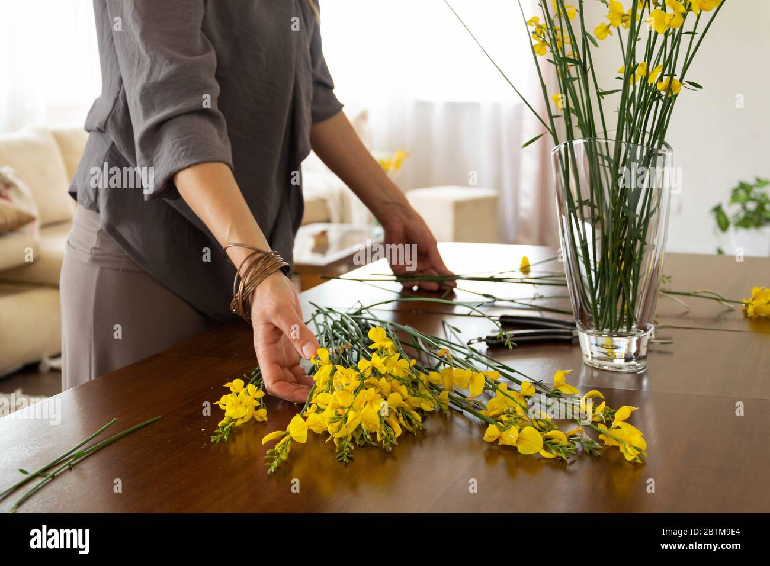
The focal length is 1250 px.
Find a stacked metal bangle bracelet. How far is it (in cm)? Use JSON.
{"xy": [251, 276], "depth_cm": 149.4}
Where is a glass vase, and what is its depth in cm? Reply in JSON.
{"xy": [613, 243], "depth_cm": 148.4}
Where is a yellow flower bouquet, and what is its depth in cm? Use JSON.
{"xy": [424, 384], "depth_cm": 138.0}
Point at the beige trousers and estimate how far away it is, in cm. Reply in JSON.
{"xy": [113, 306], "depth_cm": 180.8}
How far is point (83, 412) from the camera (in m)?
1.395
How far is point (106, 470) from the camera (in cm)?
125.8
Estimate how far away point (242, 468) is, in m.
1.262
